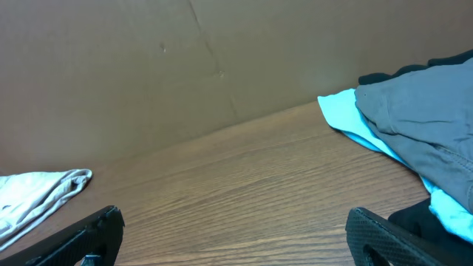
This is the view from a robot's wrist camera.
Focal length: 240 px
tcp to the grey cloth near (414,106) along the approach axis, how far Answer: 251 mm.
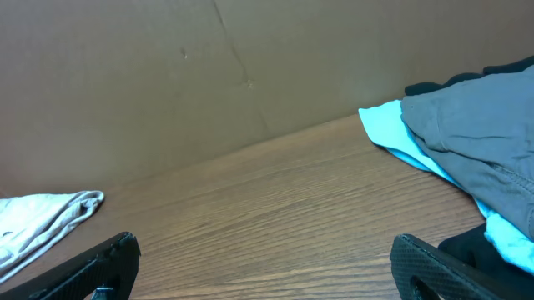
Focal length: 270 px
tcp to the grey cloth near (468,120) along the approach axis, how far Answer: 251 mm.
